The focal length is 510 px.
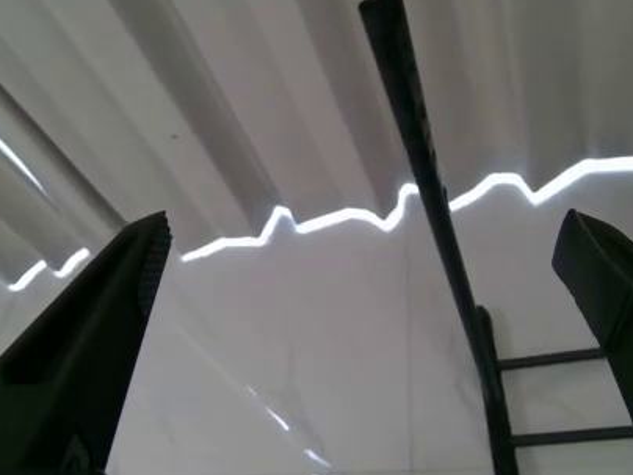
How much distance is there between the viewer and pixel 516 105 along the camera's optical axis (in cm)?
103.8

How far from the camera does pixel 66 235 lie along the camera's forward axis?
152.2 cm

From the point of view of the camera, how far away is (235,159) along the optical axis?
48.90 inches

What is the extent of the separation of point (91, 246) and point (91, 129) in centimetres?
43.0

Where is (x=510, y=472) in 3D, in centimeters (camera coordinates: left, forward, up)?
(-30.0, 78.0, -36.5)

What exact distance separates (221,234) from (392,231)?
46.0cm

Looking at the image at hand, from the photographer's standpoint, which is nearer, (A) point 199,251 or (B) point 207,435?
(B) point 207,435

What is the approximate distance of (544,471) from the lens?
2.587 feet

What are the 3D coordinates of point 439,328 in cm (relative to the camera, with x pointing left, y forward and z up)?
(-24.6, 101.5, -18.2)

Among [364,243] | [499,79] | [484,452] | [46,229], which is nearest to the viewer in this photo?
[484,452]

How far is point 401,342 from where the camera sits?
102.2cm

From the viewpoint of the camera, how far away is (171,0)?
992 millimetres

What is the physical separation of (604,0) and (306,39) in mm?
543

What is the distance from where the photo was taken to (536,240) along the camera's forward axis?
3.494 ft

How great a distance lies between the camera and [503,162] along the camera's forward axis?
3.780 feet

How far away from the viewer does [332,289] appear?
1.169 metres

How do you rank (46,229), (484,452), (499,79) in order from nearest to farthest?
(484,452)
(499,79)
(46,229)

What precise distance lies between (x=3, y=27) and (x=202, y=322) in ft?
2.507

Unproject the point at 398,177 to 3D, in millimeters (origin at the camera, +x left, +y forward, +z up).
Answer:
(-199, 1233, 143)

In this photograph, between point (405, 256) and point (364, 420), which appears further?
point (405, 256)

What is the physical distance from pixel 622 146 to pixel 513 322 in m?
0.458

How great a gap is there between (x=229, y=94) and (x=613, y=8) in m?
0.759
